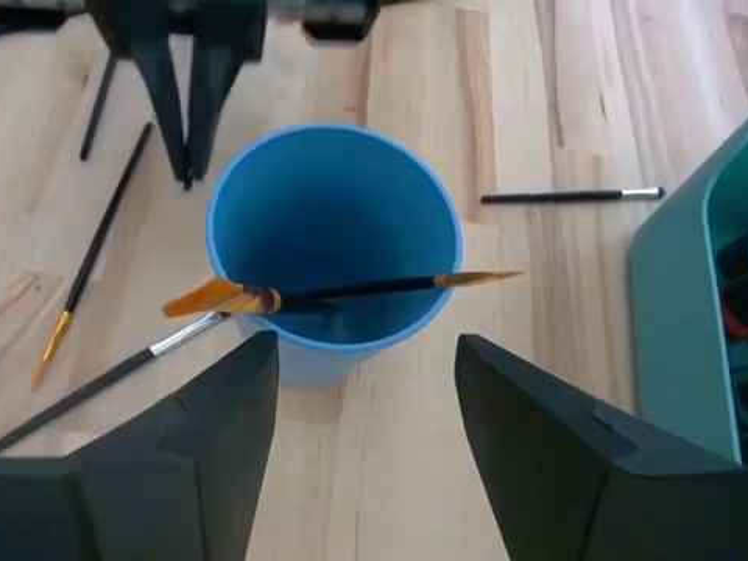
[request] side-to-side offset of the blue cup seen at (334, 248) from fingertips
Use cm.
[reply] Left: 0.7 centimetres.
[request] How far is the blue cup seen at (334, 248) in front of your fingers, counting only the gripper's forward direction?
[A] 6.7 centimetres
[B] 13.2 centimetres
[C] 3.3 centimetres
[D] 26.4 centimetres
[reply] [B]
